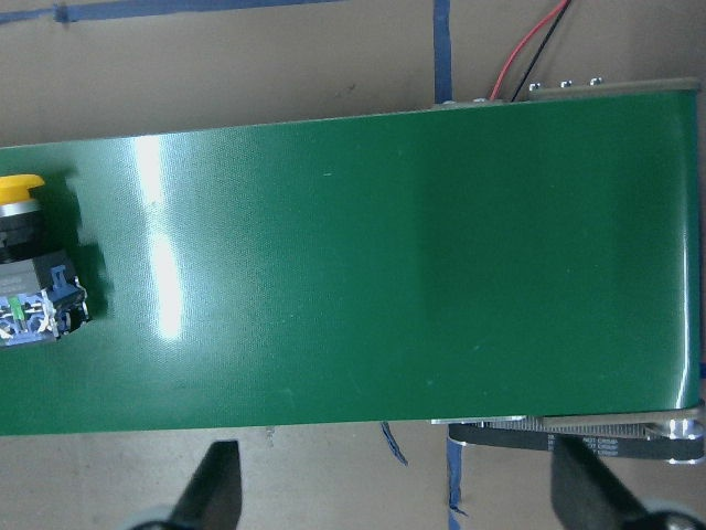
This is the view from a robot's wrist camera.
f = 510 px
Find out if the surface at (306, 434) is farther than 0.6 m from the camera
[A] Yes
[B] No
-> [B] No
camera distance: the surface at (479, 515) less than the surface at (527, 127)?
[A] No
[B] Yes
-> [A] No
What's the depth to the surface at (151, 380)?
[A] 0.363 m
[B] 0.260 m
[C] 0.185 m
-> [B] 0.260 m
Please verify whether the lens is less than 0.4 m from the surface at (682, 161).
[A] No
[B] Yes
-> [B] Yes
What's the length of the vector from the surface at (682, 161) to the surface at (479, 515)?
[A] 0.074 m
[B] 0.241 m
[C] 0.134 m
-> [B] 0.241 m
Distance between the surface at (306, 434) and the surface at (527, 127) please
[A] 0.574 m
[B] 0.362 m
[C] 0.228 m
[D] 0.910 m
-> [C] 0.228 m
